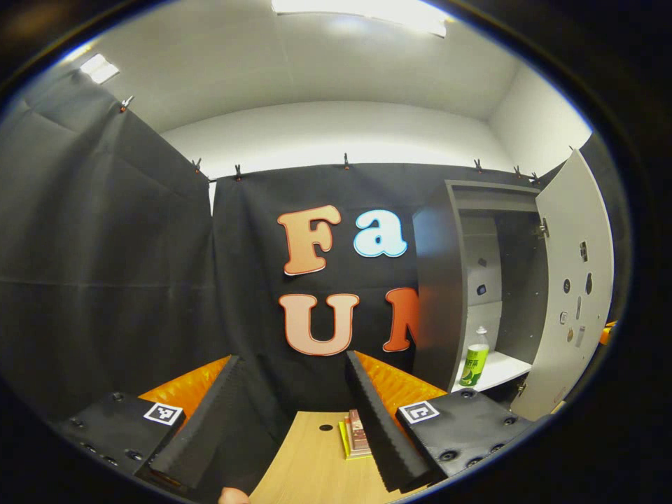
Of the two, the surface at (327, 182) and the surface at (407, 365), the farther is the surface at (327, 182).
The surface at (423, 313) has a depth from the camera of 75 centimetres.
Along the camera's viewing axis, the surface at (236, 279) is 95 centimetres out.
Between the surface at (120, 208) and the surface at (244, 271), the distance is 66 centimetres.
